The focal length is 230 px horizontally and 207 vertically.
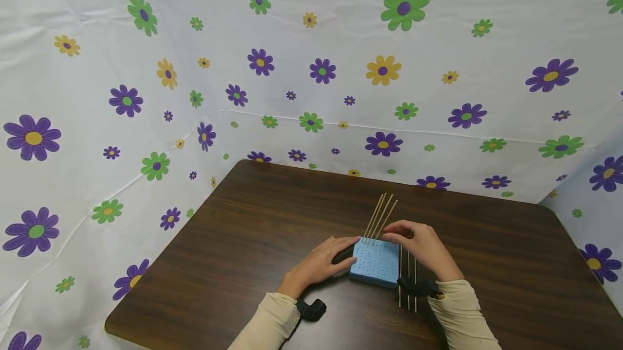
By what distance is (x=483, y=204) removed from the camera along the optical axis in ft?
2.262

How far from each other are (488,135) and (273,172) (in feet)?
2.061

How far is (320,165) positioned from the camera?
2.541 ft

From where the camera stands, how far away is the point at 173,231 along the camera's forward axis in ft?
1.948

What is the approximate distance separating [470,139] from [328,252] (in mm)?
462

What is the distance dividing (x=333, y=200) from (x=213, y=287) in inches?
15.67

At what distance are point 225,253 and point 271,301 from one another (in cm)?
20.1

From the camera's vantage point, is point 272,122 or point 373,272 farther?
point 272,122

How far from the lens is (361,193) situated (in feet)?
2.401

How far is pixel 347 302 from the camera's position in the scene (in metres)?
0.471

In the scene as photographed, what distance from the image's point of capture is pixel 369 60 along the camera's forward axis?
47.7 centimetres

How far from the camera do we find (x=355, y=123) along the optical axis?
60.4cm

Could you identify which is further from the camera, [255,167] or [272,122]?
[255,167]

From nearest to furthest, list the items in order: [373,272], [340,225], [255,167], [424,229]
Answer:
[424,229] < [373,272] < [340,225] < [255,167]

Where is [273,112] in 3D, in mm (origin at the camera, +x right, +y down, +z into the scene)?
(-110, -200, 649)

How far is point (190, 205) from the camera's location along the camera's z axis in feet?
2.106

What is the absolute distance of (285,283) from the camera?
46.2 centimetres

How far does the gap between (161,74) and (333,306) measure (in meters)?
0.658

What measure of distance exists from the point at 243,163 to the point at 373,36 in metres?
0.614

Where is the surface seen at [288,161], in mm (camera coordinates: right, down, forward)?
(-85, -54, 805)

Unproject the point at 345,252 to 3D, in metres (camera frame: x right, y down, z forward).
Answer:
(0.080, 0.206, 0.541)

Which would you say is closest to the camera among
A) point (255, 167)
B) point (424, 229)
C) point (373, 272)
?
point (424, 229)

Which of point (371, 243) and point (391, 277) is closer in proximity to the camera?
point (391, 277)
